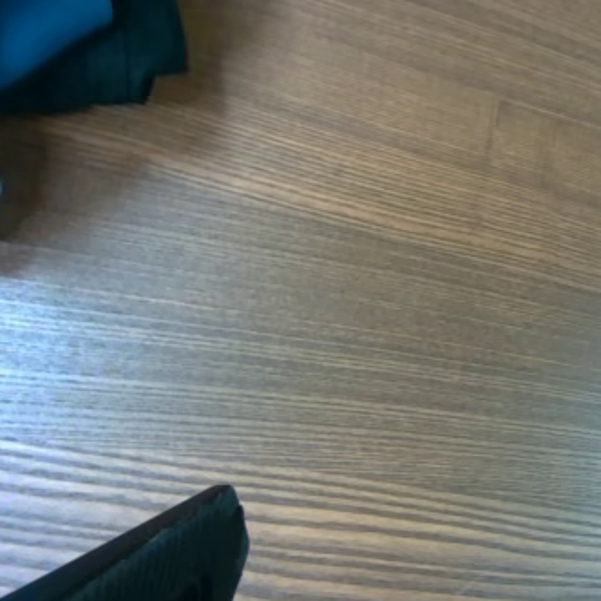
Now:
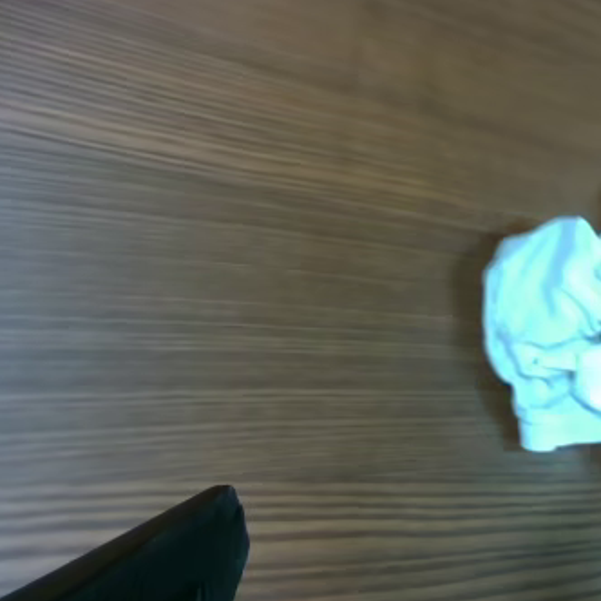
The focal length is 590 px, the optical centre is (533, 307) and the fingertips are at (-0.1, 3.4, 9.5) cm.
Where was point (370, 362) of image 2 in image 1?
[486, 393]
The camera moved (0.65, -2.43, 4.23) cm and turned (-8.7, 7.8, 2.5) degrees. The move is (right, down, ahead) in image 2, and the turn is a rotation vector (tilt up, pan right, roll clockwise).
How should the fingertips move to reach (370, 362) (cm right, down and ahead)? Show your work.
Match in image 1: (486, 393)
Lens distortion: small
With the camera's turn undone = (486, 393) rotated by (8.7, -7.8, -2.5) degrees = (407, 307)
Parallax in y = 307 − 362 = -55 px
Pixels from centre = 307 − 307 = 0 px
Depth = (focal length × move down − pixels from centre × move ahead) / parallax = (590 × (-2.43) − 0 × 4.23) / (-55) = (-1433.7 − 0) / (-55) = -1433.7 / (-55) = 26.1 cm
Right of the camera = (x − centre x) × depth / focal length = (370 − 533) × 26.1 / 590 = -7.2 cm
Down from the camera = (y − centre y) × depth / focal length = (362 − 307) × 26.1 / 590 = 2.4 cm
Offset = (right, down, depth) − fingertips = (-7.2, 2.4, 26.1) − (-0.1, 3.4, 9.5) = (-7.1, -1.0, 16.6) cm
Between the fingers? no
